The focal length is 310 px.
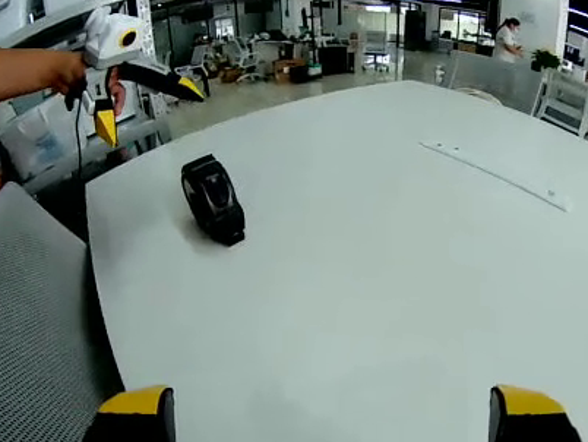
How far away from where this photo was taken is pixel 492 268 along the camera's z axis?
28.4 cm

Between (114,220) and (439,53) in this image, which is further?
(439,53)

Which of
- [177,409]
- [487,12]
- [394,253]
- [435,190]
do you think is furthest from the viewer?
[487,12]

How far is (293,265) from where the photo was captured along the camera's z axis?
0.32 meters

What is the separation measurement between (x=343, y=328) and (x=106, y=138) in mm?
316

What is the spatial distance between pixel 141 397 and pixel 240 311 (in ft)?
0.60

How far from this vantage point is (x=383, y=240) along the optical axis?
0.34 meters

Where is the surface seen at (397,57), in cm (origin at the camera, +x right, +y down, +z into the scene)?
(172.1, -294.5, 473.6)

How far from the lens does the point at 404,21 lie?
4.95m

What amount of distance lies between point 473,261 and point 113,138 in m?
0.42

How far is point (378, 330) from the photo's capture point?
24.6 cm

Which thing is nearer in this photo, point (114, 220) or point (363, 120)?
point (114, 220)

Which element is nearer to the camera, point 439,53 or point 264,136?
point 264,136

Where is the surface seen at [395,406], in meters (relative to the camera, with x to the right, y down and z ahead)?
(0.072, 0.136, 0.189)

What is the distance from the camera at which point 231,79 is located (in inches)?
194.53

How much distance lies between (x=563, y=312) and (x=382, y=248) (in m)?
0.22

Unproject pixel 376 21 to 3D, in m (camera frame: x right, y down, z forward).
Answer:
(1.419, -3.850, 4.859)

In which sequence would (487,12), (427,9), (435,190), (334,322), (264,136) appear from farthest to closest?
(427,9) > (487,12) > (264,136) > (435,190) > (334,322)

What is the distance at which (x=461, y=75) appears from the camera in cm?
115.1

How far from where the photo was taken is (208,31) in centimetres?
491.2

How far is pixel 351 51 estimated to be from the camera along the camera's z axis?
474.2 cm

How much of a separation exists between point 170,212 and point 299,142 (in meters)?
0.28

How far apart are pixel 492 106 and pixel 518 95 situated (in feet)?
0.98
